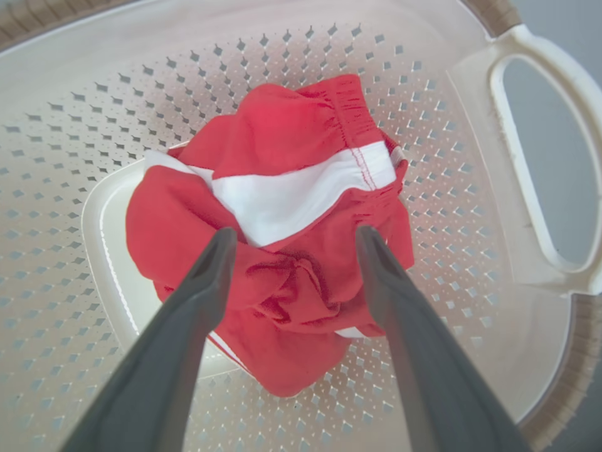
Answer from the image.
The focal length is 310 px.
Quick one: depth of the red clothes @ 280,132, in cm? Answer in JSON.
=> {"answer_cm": 15.0}
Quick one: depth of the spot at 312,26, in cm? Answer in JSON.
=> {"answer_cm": 15.9}
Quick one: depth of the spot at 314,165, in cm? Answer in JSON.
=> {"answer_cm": 15.1}
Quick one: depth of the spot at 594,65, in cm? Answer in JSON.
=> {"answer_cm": 28.0}
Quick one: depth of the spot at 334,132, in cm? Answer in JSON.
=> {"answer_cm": 15.2}
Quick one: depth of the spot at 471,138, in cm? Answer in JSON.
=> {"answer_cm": 18.4}
